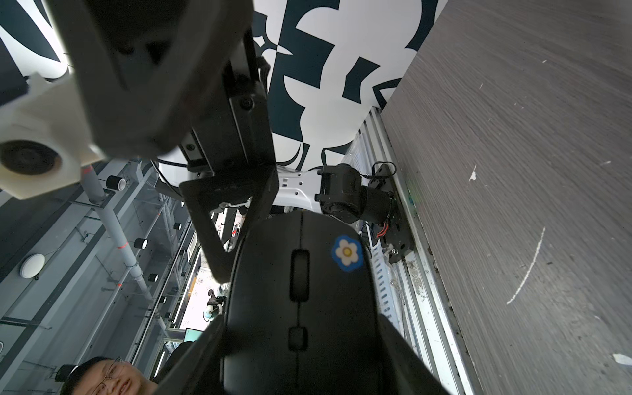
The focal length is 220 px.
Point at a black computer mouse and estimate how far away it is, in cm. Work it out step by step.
Pixel: (300, 301)
Edge pixels: (228, 302), (375, 302)
Apparent span = 375 - 228 = 147 px
True span: about 5.4 cm
Depth = focal length * true span / apparent span = 220 * 5.4 / 147 = 8.1 cm
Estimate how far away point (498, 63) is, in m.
0.292
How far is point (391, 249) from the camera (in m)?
0.390
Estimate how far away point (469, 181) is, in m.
0.293
